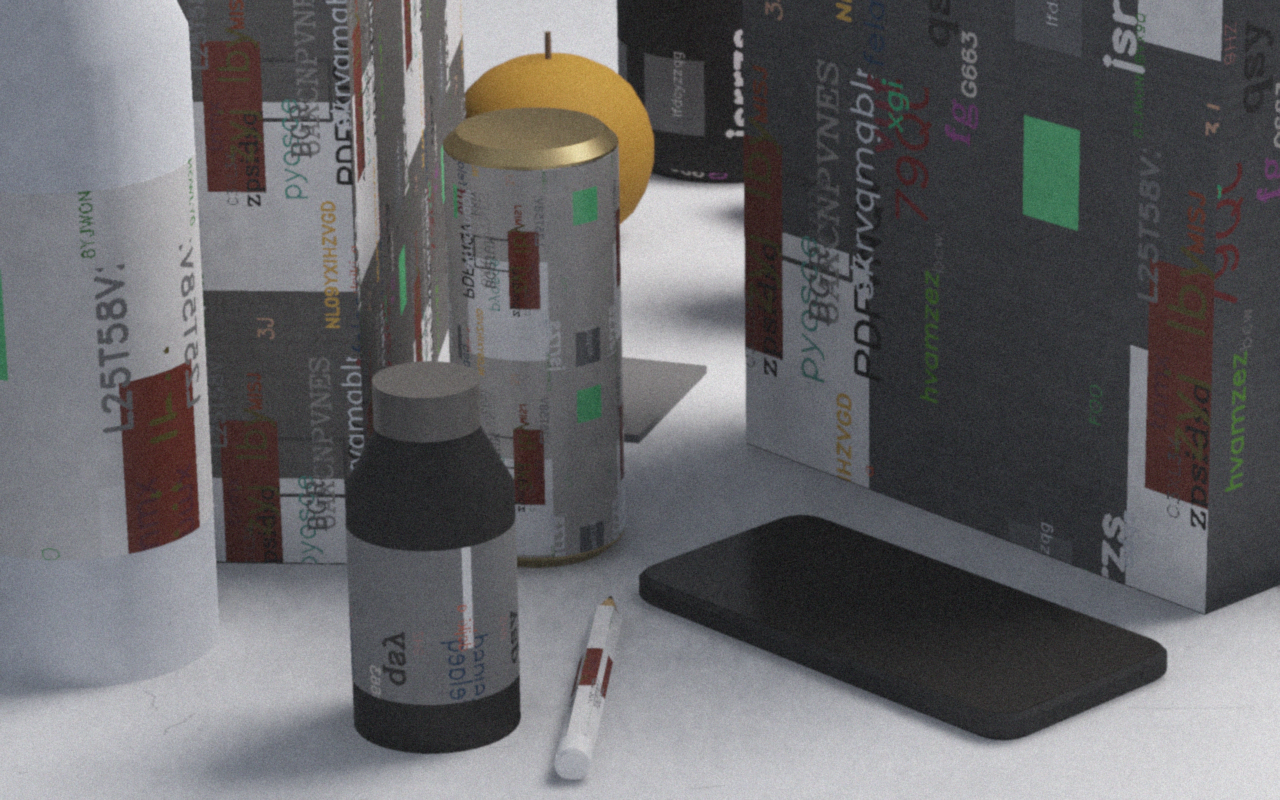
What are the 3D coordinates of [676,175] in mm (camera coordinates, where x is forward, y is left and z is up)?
(1780, -14, 87)

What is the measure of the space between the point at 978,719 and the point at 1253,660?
0.099 meters

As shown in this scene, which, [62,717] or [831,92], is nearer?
[62,717]

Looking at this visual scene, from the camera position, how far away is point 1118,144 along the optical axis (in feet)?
4.417

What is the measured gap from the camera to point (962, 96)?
1.391 m

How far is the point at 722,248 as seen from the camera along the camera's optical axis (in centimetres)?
170.3

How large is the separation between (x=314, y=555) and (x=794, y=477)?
0.542 feet

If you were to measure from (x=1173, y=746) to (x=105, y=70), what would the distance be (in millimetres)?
351

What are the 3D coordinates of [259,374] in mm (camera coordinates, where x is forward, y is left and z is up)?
(1395, 116, 8)

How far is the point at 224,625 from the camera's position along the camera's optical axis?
1.372 metres

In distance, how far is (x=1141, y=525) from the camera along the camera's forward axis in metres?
1.377

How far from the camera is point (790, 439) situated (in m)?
1.491

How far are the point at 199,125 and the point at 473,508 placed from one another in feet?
0.581

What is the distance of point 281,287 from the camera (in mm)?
1385

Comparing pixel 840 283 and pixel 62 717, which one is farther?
pixel 840 283

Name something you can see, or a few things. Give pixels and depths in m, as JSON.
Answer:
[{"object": "pencil", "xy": [588, 693], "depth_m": 1.297}, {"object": "phone", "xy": [905, 626], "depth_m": 1.342}]

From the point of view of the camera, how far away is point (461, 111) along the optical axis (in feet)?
5.423
